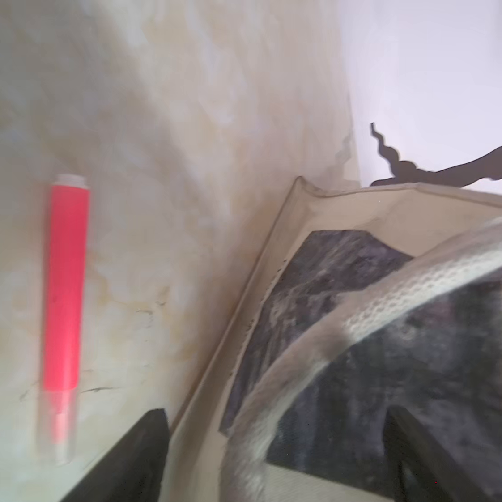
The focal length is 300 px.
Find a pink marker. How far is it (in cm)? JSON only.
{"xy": [68, 213], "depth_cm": 14.4}
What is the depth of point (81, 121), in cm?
15.5
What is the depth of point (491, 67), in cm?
45.0
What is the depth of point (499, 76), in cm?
45.3
